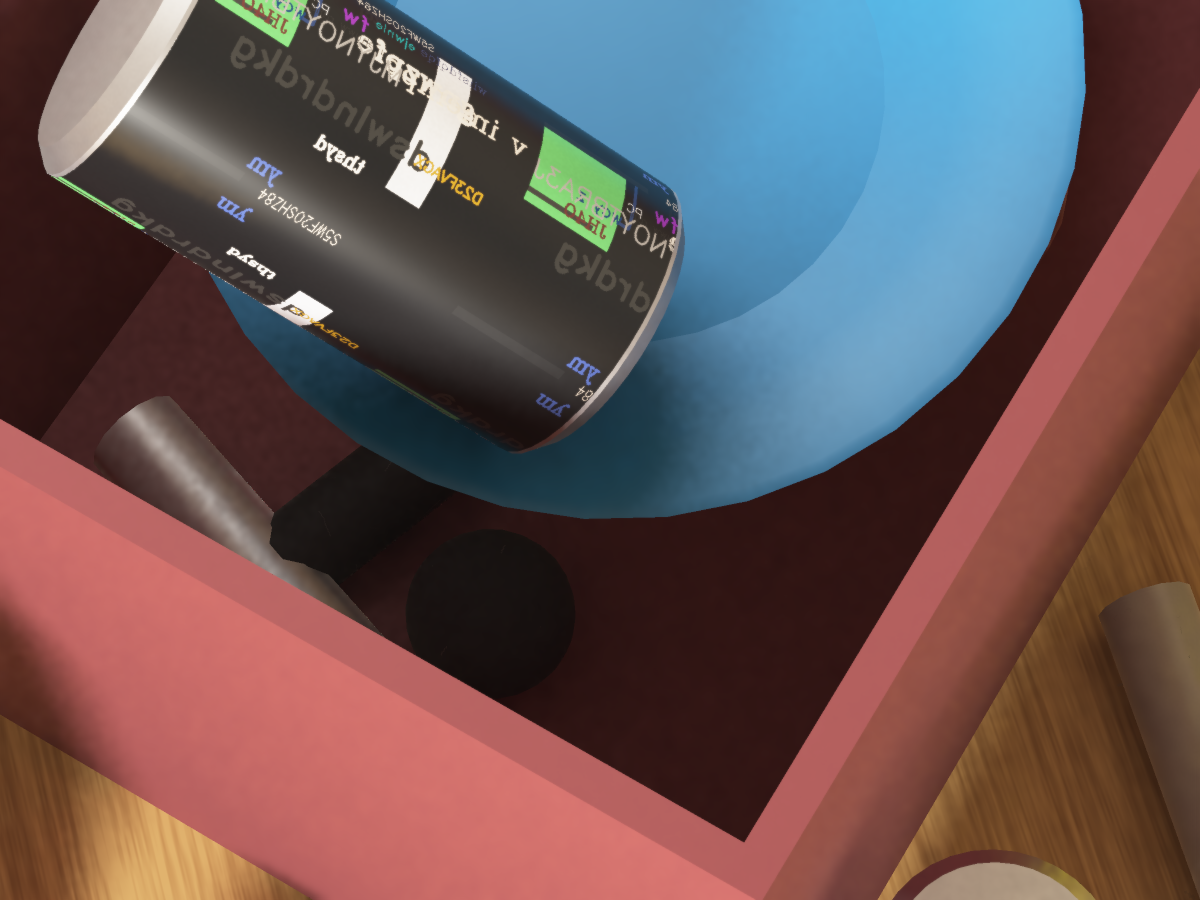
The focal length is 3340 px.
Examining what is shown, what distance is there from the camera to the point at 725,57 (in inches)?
29.69

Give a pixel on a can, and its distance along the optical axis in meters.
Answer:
(376, 198), 0.658 meters

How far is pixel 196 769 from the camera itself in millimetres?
785

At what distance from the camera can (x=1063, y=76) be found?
0.729 metres

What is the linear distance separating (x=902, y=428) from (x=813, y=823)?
0.274 metres

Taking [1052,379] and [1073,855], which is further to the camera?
[1073,855]

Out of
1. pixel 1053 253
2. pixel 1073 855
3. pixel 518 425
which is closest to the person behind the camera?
pixel 518 425

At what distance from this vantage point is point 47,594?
718mm

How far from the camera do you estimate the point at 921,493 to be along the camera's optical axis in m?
0.878

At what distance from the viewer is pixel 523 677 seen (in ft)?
2.729

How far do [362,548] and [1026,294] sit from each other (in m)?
0.194

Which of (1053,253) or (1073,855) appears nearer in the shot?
(1073,855)

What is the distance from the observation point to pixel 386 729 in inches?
25.81

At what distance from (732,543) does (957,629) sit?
0.190m

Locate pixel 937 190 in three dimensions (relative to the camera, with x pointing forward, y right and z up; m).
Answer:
(0.737, 0.074, 0.057)

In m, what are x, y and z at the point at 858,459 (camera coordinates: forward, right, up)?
(0.883, 0.068, -0.003)

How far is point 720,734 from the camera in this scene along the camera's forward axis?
33.58 inches

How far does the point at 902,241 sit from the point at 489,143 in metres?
0.112
